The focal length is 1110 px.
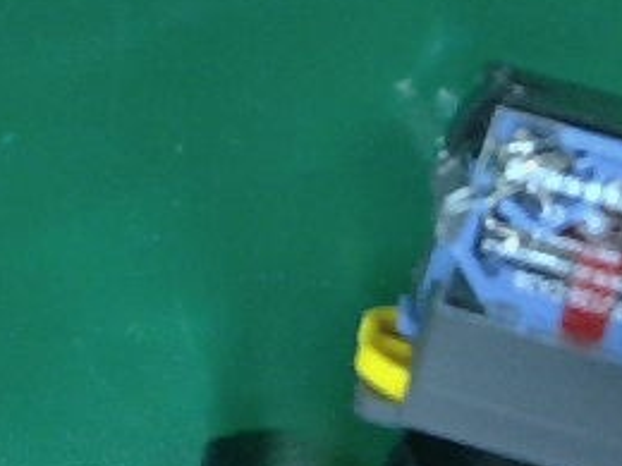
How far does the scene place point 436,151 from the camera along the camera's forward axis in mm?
132

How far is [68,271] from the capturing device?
0.145 metres

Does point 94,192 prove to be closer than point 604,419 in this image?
No

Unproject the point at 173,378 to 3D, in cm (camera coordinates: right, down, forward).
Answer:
(-1.8, 1.9, 14.8)

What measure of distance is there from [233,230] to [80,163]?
0.021 meters

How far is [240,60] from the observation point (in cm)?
13.2

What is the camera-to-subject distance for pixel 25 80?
13.7 centimetres

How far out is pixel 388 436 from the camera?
152mm

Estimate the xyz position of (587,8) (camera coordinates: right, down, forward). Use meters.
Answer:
(0.032, -0.026, 0.127)

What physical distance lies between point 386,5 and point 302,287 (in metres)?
0.037

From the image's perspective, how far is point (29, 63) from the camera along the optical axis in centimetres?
13.6

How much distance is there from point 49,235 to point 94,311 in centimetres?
1.2

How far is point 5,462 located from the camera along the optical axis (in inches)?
6.14

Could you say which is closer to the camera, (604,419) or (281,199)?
(604,419)

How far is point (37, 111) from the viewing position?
138 millimetres

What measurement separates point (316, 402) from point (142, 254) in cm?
3.0

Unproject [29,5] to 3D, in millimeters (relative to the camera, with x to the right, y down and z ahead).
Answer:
(-34, -27, 134)

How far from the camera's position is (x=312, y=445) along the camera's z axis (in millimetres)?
151

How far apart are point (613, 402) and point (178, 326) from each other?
2.22 inches
